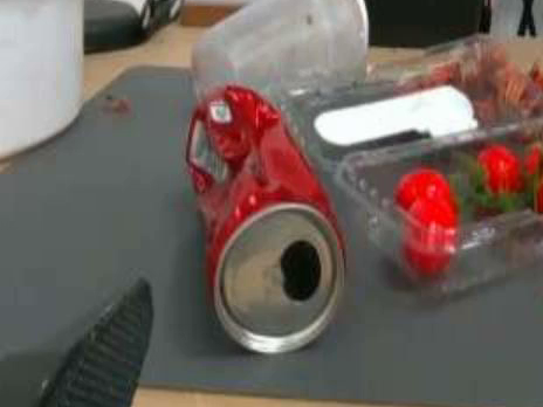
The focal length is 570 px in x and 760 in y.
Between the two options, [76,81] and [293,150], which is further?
[76,81]

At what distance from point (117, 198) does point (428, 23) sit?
0.463 m

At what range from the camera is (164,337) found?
251 millimetres

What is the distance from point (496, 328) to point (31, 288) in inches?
8.58

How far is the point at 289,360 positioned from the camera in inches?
9.32

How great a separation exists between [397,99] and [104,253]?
0.734ft

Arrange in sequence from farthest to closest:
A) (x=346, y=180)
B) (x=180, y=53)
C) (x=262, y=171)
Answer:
(x=180, y=53) → (x=346, y=180) → (x=262, y=171)

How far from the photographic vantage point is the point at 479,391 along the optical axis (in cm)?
21.8

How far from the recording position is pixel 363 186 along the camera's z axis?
29.5cm

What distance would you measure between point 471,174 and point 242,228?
172 millimetres

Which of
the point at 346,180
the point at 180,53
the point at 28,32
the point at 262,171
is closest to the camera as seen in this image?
the point at 262,171

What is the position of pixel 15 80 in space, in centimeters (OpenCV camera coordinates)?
(-16.5, -6.0, 39.6)

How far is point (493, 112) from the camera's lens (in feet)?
1.387

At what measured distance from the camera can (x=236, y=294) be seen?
0.758 ft

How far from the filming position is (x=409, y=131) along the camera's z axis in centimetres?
39.2

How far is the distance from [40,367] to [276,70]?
37.8 centimetres

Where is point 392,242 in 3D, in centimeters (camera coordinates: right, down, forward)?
(6.0, 1.5, 27.7)

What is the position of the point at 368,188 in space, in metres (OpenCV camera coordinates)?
(0.051, -0.005, 0.292)

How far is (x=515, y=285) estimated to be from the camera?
0.897 ft

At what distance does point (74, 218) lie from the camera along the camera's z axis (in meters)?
0.341

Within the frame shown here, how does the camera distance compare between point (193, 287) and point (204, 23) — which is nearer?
point (193, 287)

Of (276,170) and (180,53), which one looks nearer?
(276,170)

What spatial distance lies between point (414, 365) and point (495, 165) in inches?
5.59
